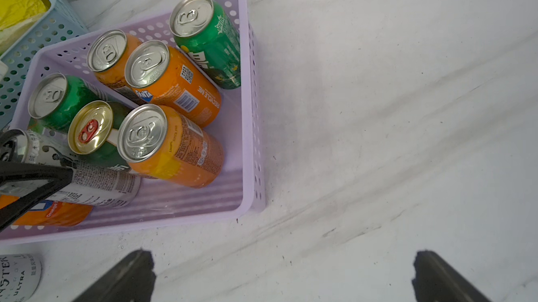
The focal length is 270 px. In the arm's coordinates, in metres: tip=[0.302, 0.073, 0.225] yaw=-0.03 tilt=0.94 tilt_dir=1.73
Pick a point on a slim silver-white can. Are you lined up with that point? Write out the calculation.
Slim silver-white can: pixel (98, 178)
Where the gripper would land if it went straight down: (335, 256)
Offset right in the picture ≈ -0.259 m
Offset up in the picture ≈ 0.072 m
Picture right, in the arm's axes = (cos(yaw), sin(yaw)) = (cos(-0.03), sin(-0.03)) = (1.000, -0.030)
Picture up, in the arm's axes = (-sin(yaw), cos(yaw)) = (0.030, 1.000)
Move = offset right × picture right + offset up × picture up = -0.259 × (1.000, -0.030) + 0.072 × (0.030, 1.000) = (-0.257, 0.080) m
New position = tip + move = (0.302, 0.073) + (-0.257, 0.080) = (0.045, 0.153) m
Distance to move = √((-0.257)² + 0.080²) = 0.269 m
Lined up (within 0.02 m)? 0.269 ≥ 0.02, so no
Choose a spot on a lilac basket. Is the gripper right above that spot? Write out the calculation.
Lilac basket: pixel (199, 204)
Where the gripper would land if it went straight down: (335, 256)
Offset right in the picture ≈ -0.164 m
Offset up in the picture ≈ 0.052 m
Picture right, in the arm's axes = (cos(yaw), sin(yaw)) = (cos(-0.03), sin(-0.03)) = (1.000, -0.030)
Picture up, in the arm's axes = (-sin(yaw), cos(yaw)) = (0.030, 1.000)
Move = offset right × picture right + offset up × picture up = -0.164 × (1.000, -0.030) + 0.052 × (0.030, 1.000) = (-0.162, 0.057) m
New position = tip + move = (0.302, 0.073) + (-0.162, 0.057) = (0.140, 0.130) m
Distance to move = √((-0.162)² + 0.057²) = 0.172 m
Lined up (within 0.02 m)? 0.172 ≥ 0.02, so no
